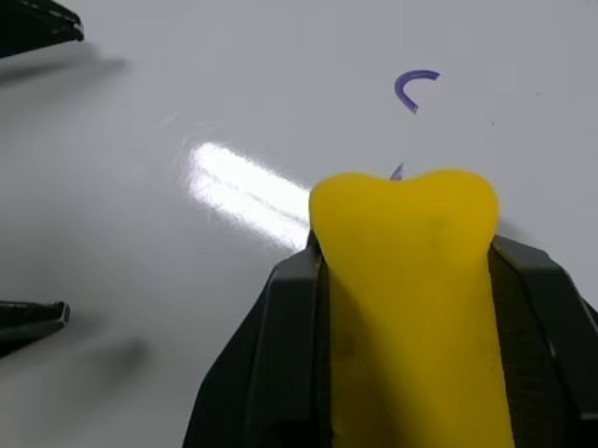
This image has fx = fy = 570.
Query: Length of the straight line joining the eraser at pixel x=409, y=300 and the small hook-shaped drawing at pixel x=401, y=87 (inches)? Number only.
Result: 2.4
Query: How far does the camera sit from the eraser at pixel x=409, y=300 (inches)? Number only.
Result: 3.6
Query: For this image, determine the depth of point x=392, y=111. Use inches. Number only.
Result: 5.2
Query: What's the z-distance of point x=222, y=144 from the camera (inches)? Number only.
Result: 5.6
